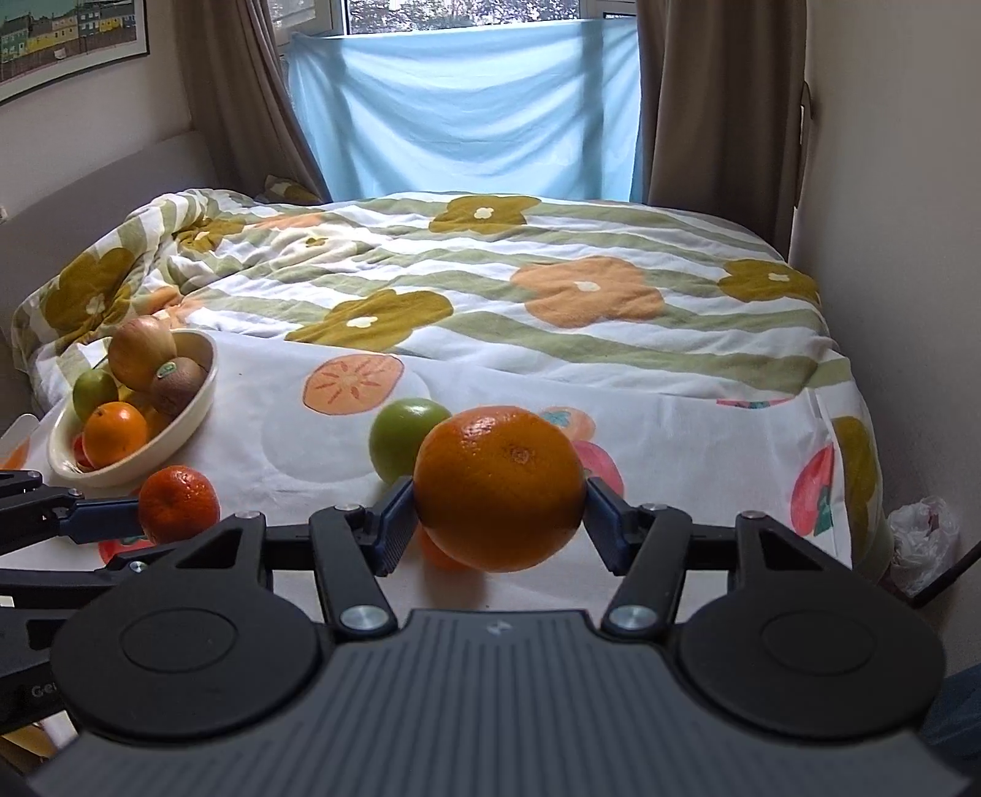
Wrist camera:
Please determine how far apart the orange at (498,480) and the cloth at (533,109) are. Use millimeters.
1525 millimetres
The orange at (498,480) less wide than 90 millimetres?
Yep
Give the depth of the orange at (498,480) relative to the camera. Use millimeters.
117 millimetres
